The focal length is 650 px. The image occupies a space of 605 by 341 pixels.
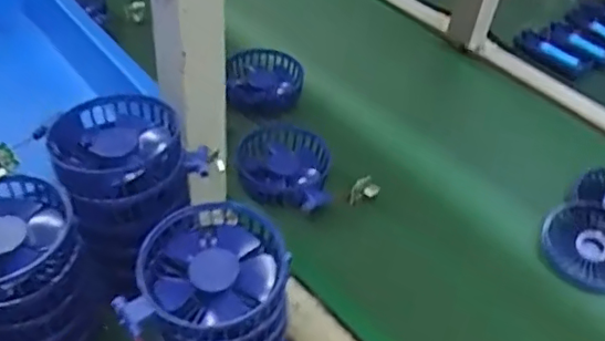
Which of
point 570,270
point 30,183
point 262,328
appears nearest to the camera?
point 262,328

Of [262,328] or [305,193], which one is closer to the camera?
[262,328]

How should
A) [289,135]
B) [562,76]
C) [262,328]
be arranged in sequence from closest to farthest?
[262,328] < [289,135] < [562,76]

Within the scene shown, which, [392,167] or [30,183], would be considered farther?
[392,167]

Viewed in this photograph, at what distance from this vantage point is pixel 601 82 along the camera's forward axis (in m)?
0.780

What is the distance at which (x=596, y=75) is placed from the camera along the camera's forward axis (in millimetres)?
787

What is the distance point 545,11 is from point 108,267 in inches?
27.82

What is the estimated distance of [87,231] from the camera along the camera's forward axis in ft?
1.399

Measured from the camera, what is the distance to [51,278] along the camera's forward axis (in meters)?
0.411

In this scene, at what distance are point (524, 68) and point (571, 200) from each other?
0.239 metres

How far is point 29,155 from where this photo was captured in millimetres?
431

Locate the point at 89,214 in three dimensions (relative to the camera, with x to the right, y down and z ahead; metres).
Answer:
(-0.139, 0.028, 0.423)

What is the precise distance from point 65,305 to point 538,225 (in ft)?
1.379

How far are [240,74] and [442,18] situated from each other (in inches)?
11.66

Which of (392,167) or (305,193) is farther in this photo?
(392,167)

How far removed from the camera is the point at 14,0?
0.760 m

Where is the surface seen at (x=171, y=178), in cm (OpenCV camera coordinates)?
(-9.1, 0.6, 45.4)

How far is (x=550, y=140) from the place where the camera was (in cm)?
71.2

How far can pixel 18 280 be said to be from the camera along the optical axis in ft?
1.280

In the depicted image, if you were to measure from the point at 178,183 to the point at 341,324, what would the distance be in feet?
0.554

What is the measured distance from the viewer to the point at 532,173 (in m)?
0.671

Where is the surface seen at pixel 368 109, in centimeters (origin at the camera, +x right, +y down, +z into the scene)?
(7.4, -6.8, 73.1)

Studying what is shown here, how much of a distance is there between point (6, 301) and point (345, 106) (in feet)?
1.398
